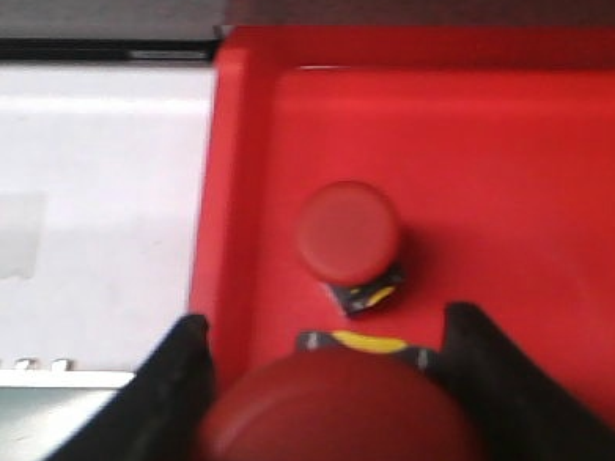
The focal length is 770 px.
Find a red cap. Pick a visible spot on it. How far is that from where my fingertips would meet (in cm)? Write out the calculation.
Where the fingertips would meet: pixel (340, 370), depth ≈ 11.7 cm
Red cap: pixel (348, 222), depth ≈ 27.2 cm
Forward = object depth − fingertip depth = 27.2 − 11.7 = 15.5 cm
Right of the fingertips ≈ 0.7 cm
Down from the fingertips ≈ -0.9 cm
Total distance = √(forward² + right² + down²) = √(15.5² + 0.7² + (-0.9)²) = 15.5 cm
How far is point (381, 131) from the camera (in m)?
0.36
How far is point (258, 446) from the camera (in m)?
0.09
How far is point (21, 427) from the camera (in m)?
0.26
